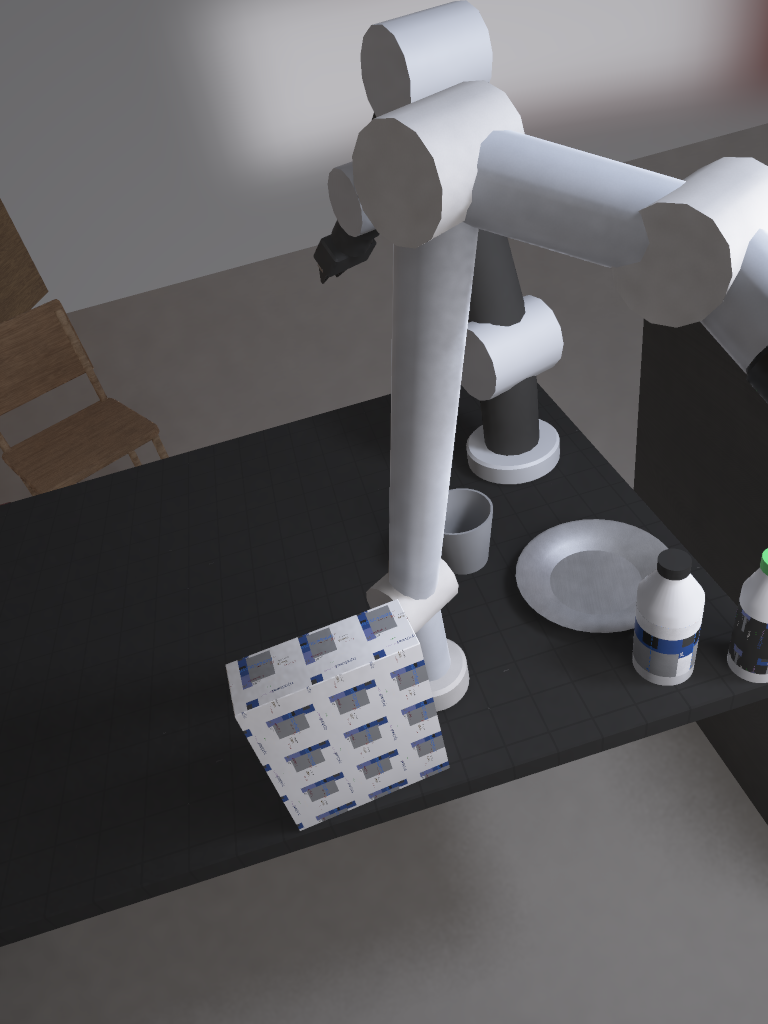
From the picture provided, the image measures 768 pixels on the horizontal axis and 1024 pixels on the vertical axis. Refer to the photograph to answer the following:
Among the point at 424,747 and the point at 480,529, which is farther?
the point at 480,529

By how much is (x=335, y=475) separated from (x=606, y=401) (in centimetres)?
193.0

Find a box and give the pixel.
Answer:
(340, 713)

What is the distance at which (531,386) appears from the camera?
0.959 metres

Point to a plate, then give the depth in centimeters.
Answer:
(587, 573), 85.5 centimeters

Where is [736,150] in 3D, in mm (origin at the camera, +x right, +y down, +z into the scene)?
(2483, -2546, 4793)

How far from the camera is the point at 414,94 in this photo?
2.535ft

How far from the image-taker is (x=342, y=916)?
1461 millimetres

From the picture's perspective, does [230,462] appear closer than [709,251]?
No

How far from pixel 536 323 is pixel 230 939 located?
55.35 inches

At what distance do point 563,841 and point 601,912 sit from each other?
0.502 ft

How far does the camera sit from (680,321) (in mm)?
351

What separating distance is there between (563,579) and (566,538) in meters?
0.066

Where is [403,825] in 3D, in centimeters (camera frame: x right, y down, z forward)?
(4.5, 73.1, 158.6)

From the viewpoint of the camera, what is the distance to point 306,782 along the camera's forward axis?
24.81 inches

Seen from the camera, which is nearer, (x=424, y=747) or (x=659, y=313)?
(x=659, y=313)

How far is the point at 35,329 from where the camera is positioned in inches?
90.78

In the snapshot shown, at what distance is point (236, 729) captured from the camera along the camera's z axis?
780 mm

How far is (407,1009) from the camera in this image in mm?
1312
